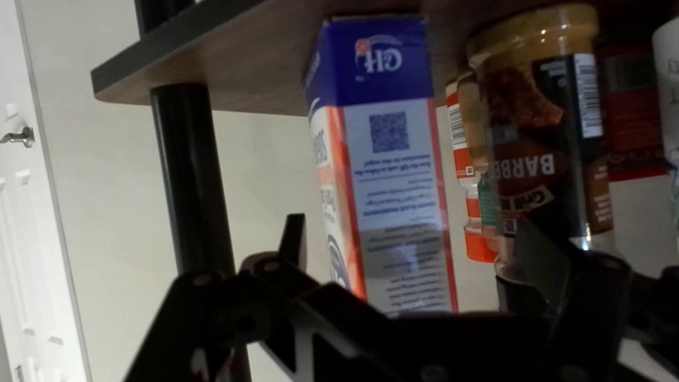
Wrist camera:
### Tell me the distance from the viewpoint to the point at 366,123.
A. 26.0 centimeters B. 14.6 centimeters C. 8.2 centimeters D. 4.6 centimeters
B

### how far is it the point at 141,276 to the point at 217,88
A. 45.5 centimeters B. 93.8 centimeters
B

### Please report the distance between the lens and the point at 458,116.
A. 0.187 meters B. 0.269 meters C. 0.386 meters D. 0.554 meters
B

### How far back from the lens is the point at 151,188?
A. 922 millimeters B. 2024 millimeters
A

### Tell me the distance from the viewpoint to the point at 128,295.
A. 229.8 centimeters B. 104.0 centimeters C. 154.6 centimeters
B

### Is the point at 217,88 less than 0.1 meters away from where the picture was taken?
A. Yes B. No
B

